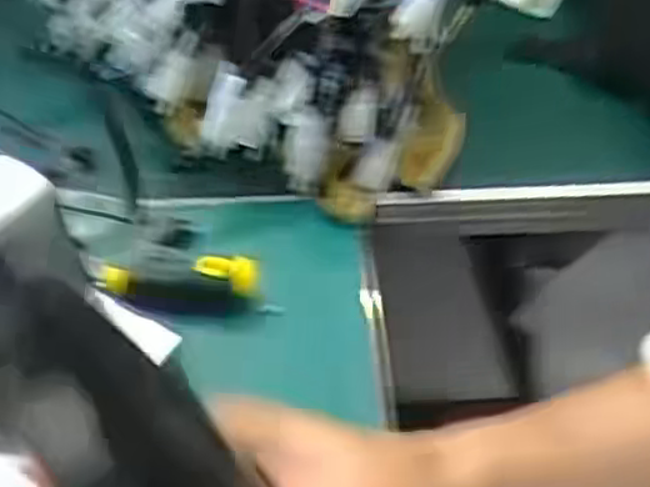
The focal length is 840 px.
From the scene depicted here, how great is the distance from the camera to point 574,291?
45.17 inches

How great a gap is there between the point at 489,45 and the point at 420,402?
595 millimetres

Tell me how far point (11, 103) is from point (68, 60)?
0.059 meters

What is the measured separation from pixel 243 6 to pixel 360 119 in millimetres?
101

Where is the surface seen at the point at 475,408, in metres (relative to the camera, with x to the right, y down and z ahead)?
(0.191, 0.218, 1.130)

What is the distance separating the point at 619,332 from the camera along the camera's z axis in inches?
46.25

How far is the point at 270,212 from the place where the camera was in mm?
514

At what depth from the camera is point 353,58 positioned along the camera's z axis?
1.786 ft

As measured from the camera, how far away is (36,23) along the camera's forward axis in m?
0.627

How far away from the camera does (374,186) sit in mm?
535

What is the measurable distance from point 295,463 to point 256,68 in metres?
0.302

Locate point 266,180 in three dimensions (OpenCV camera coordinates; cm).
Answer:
(-3.7, -3.9, 51.9)

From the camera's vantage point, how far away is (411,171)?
563 mm

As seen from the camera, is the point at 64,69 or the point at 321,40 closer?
the point at 321,40

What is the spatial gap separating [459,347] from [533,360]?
0.231 meters

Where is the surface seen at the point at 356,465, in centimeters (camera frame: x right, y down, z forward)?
(0.9, 6.6, 24.9)

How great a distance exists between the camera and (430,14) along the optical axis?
1.562 feet

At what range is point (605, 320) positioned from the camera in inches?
45.99

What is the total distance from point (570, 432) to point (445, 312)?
641 millimetres
